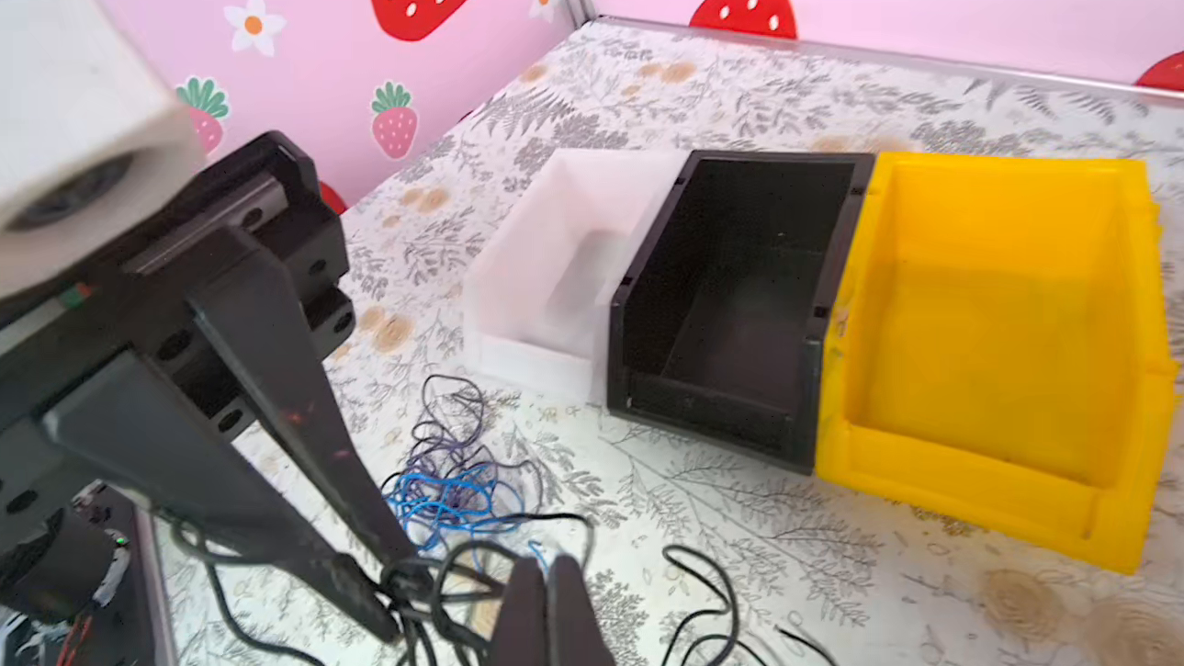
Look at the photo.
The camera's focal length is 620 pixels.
A card covers exactly one half of the image, left or right. Which half must it be if the yellow bin seen at (995, 355) is hidden?
Answer:
Right.
Where would you grab the yellow bin seen at (995, 355), its left or right side, to pull it out toward the nearest side edge of the image?
Answer:
Right.
